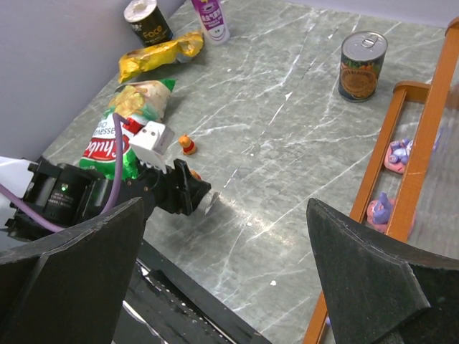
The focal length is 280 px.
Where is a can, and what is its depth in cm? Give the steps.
Location: (363, 48)
Endpoints: (340, 60), (380, 71)
Apparent span = sqrt((380 - 340)^2 + (71 - 60)^2) = 41 px
True span ≈ 7.3 cm
Depth = focal length * true span / apparent span = 280 * 7.3 / 41 = 49.9 cm
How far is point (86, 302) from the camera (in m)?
0.092
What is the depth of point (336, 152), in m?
0.525
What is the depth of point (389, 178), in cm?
47.7
